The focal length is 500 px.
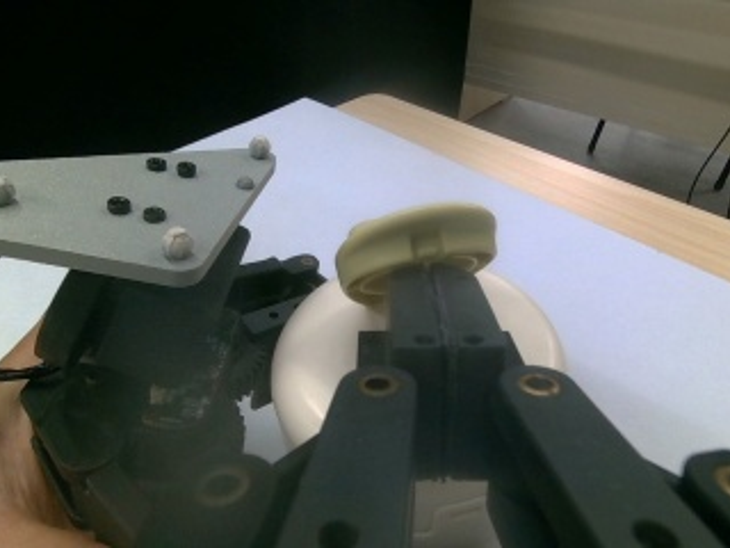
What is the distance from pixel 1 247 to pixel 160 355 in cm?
3.7

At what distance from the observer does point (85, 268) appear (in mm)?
89

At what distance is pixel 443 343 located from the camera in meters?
0.08

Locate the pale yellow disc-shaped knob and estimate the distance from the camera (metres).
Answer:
[423,247], 0.104 metres

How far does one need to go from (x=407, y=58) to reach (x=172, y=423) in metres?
1.26

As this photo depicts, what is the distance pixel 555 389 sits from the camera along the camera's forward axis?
68 mm

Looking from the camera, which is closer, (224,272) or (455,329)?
(455,329)

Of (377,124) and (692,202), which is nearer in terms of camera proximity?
(377,124)

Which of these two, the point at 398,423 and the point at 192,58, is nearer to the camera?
the point at 398,423

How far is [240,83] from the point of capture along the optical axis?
93.3 centimetres

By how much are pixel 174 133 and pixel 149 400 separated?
84.9 cm

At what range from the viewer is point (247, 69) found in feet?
3.05

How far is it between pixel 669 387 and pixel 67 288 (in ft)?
0.85

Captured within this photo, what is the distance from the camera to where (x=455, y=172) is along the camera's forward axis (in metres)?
0.41

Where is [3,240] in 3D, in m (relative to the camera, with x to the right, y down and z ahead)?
(-0.061, -0.006, 0.085)

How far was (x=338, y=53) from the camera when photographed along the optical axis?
1.07m

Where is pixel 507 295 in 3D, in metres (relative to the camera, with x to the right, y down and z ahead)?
(0.037, 0.006, 0.128)

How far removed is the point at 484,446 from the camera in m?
0.08
